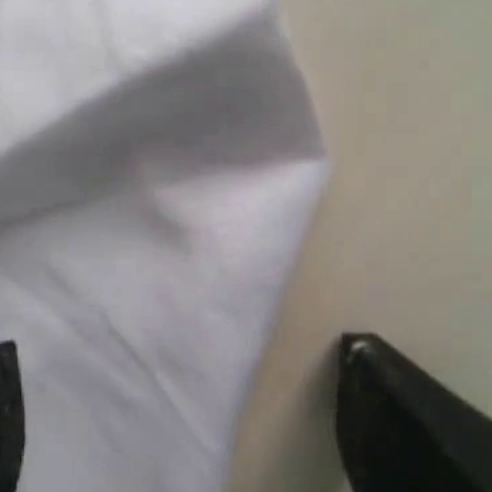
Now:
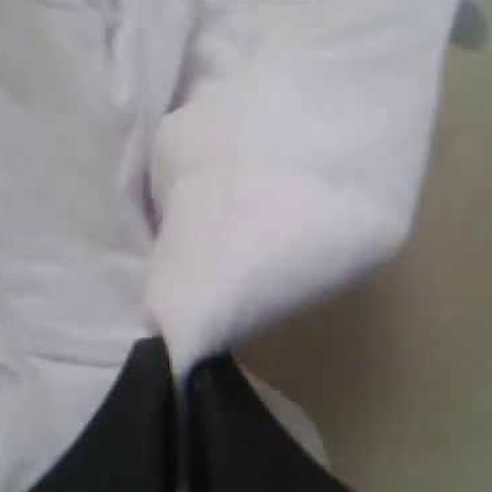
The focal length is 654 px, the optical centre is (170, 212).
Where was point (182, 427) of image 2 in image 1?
on the gripper
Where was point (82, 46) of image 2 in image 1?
out of view
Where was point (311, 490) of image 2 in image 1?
on the gripper
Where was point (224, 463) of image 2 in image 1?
on the gripper
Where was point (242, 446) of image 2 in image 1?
on the gripper
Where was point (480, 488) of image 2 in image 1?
out of view
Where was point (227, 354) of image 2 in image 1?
on the gripper
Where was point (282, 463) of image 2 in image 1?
on the gripper
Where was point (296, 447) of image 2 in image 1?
on the gripper
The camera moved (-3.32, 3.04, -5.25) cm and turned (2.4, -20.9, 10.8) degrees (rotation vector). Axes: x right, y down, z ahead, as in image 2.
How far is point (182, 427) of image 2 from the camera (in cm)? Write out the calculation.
Match in image 1: it moves with the camera, so can't triangulate
Depth ≈ 11.0 cm
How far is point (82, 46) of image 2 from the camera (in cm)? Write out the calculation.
Match in image 1: out of view, so can't triangulate
Depth ≈ 20.4 cm
